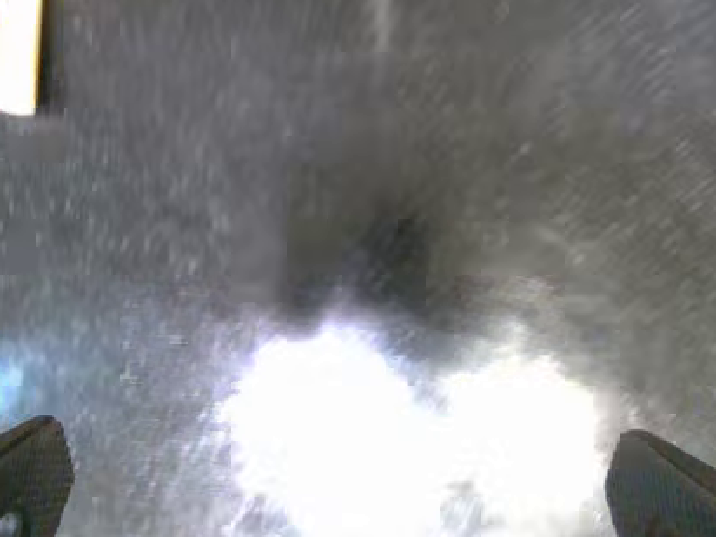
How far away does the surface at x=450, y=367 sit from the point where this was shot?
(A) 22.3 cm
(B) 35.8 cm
A

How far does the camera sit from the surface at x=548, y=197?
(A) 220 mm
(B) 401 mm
A

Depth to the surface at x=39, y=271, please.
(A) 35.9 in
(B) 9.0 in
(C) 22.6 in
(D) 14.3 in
B

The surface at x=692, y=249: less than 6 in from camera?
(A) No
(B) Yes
A

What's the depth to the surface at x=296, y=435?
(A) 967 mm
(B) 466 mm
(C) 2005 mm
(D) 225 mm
D

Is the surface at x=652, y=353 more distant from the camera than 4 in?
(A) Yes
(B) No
A

